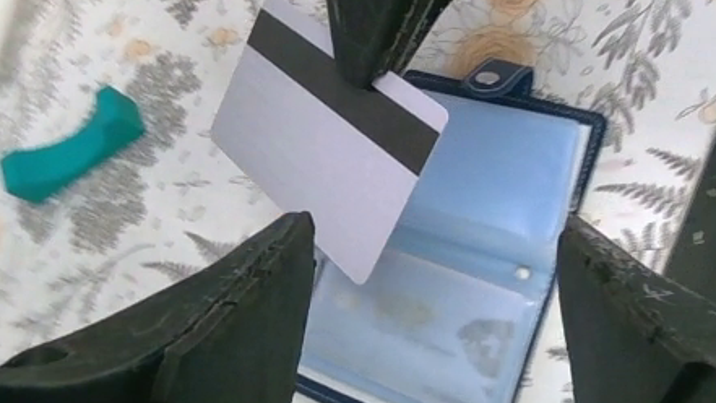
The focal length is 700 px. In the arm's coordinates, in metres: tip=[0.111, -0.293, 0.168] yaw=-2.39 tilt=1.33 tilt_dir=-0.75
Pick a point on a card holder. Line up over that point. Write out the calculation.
Card holder: at (421, 333)
Spot straight below the gripper: (536, 344)
Offset right in the picture ≈ -0.046 m
Offset up in the picture ≈ 0.006 m
Picture right, in the arm's axes = (cos(yaw), sin(yaw)) = (cos(-2.39), sin(-2.39)) = (-0.731, -0.683)
Picture up, in the arm's axes = (-sin(yaw), cos(yaw)) = (0.683, -0.731)
Move = offset right × picture right + offset up × picture up = -0.046 × (-0.731, -0.683) + 0.006 × (0.683, -0.731) = (0.038, 0.027) m
New position = tip + move = (0.111, -0.293) + (0.038, 0.027) = (0.149, -0.266) m
Distance to move = √(0.038² + 0.027²) = 0.047 m
Lined up already (within 0.02 m)? 0.047 ≥ 0.02, so no
